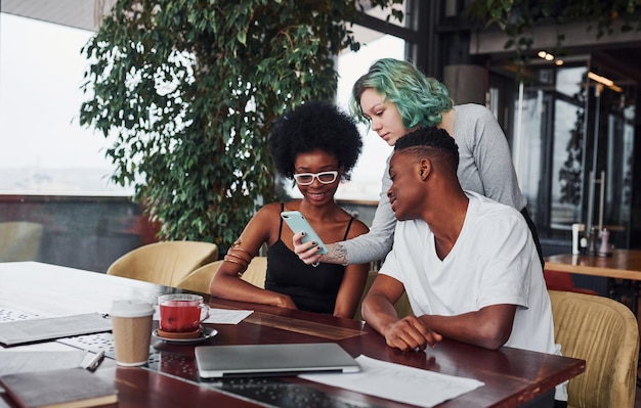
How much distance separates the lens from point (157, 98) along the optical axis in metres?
4.05

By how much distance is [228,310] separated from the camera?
1.95 meters

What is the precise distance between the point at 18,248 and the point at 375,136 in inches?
109

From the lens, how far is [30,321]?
1711 mm

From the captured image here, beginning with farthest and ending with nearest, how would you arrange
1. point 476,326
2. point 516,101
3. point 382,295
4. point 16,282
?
point 516,101
point 16,282
point 382,295
point 476,326

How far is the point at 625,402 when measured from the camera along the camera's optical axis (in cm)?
167

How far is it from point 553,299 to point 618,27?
4715 millimetres

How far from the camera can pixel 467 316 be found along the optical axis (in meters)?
1.60

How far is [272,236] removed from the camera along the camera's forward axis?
2.52 m

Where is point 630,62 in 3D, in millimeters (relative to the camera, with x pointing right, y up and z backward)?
(3460, 1579, -7766)

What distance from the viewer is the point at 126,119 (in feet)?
13.2

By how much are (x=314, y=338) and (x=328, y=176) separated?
91 cm

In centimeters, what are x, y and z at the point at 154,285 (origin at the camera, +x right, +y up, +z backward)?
(-57, -28, -238)

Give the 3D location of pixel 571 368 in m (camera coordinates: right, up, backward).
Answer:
(0.51, -0.34, -1.41)

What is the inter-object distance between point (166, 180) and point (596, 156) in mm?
4665

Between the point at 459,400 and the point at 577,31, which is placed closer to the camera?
the point at 459,400

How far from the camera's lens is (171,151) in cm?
415

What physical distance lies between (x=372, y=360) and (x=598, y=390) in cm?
71

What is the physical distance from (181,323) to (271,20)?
2816 millimetres

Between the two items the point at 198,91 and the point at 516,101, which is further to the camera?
the point at 516,101

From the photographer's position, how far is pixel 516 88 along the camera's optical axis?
726cm

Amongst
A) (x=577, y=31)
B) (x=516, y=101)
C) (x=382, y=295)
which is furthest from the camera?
(x=516, y=101)
